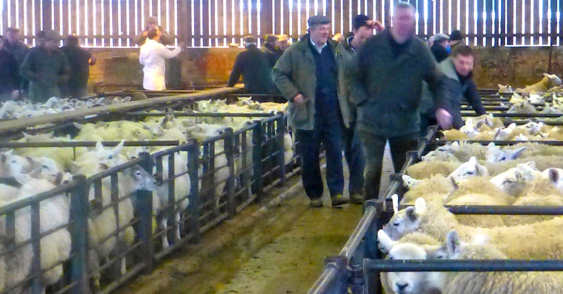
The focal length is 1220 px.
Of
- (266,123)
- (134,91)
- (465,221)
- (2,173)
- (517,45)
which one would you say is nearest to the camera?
(465,221)

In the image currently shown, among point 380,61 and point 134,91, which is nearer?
point 380,61

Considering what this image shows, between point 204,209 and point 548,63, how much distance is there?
15649 millimetres

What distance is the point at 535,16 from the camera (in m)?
25.9

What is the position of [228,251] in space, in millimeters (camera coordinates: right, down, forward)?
(-420, 835, 9727)

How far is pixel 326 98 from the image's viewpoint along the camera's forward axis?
11518 mm

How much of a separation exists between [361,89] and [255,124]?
360 centimetres

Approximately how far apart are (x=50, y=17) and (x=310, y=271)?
734 inches

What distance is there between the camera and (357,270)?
416 centimetres

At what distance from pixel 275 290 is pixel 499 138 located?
102 inches

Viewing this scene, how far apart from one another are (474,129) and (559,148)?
5.03 ft

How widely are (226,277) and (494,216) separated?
10.2 ft

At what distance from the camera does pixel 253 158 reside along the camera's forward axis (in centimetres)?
1252

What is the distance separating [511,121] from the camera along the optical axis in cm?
1234

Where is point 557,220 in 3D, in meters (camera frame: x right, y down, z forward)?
(1.24, 0.33, 5.42)

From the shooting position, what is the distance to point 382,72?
28.5ft

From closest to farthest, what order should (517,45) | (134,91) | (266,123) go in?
1. (266,123)
2. (134,91)
3. (517,45)

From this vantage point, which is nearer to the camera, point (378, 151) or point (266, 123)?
point (378, 151)

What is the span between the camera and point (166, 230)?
9.19 m

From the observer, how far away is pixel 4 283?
652 cm

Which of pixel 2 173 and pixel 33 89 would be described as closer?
pixel 2 173

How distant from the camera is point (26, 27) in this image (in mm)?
26548

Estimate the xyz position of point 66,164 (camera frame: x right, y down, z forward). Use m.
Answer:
(-1.52, 0.12, 8.71)
